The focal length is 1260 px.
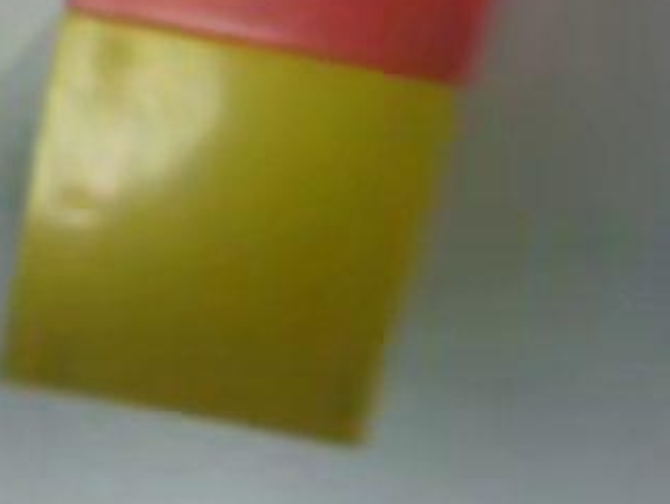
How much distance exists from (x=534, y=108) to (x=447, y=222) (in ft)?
0.059

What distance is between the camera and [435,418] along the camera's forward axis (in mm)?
170

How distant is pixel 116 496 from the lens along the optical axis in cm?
17.4

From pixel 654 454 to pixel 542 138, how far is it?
4.4cm

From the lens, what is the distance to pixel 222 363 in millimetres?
131

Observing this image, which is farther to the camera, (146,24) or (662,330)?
(662,330)

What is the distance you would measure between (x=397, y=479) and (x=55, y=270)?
63 mm

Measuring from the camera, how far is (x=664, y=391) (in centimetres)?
16.9

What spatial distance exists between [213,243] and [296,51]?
0.021 m

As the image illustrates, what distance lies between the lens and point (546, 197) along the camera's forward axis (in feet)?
0.534

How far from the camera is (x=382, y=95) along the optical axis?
0.126 meters

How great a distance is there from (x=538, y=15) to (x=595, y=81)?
0.011 meters

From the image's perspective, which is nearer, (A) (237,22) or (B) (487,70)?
(A) (237,22)

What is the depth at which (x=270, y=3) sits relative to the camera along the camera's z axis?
0.407 feet

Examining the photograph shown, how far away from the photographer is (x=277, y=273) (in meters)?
0.129

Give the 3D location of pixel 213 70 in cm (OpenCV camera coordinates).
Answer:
(-1.2, -1.8, 12.5)

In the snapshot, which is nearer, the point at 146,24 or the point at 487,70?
the point at 146,24

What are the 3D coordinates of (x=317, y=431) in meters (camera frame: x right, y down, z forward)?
(-0.002, 0.018, 0.132)

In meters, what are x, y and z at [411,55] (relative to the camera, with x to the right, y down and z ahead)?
(0.008, -0.019, 0.125)

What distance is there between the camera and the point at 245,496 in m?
0.173
